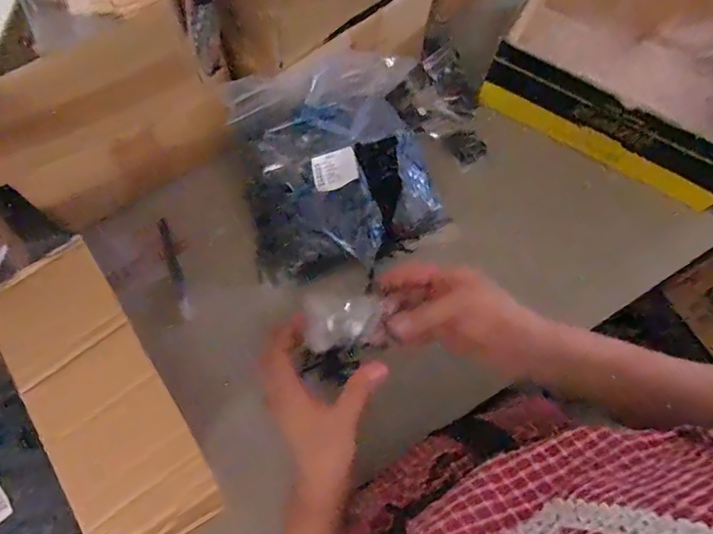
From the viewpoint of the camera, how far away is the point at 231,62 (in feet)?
1.619

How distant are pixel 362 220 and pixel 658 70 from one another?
51.1 centimetres

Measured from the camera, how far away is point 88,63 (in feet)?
1.515

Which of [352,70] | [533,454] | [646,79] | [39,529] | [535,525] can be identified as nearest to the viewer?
[535,525]

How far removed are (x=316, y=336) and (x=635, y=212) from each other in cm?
47.4

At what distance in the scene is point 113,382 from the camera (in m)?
0.347

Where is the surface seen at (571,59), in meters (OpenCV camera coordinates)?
(0.314, -0.308, 0.755)

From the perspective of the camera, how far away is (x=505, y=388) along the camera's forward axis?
1.327 feet

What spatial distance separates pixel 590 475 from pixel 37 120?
552 mm

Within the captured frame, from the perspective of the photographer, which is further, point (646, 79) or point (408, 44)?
point (646, 79)

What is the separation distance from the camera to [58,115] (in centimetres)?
46.0

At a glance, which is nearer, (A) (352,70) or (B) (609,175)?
(A) (352,70)

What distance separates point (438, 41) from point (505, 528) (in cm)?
56.7

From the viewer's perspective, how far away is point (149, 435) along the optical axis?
332mm

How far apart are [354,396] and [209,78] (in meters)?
0.356

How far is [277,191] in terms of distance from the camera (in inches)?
20.57

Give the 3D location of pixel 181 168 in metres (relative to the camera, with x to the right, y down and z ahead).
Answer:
(-0.198, -0.111, 0.522)

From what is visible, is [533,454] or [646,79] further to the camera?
[646,79]

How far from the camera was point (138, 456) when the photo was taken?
1.076 ft

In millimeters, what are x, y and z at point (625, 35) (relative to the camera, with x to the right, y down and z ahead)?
(367, -319, 711)

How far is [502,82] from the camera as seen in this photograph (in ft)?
1.999

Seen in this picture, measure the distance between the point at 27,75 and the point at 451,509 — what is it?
522 mm

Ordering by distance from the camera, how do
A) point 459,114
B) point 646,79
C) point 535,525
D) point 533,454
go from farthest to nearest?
point 646,79, point 459,114, point 533,454, point 535,525
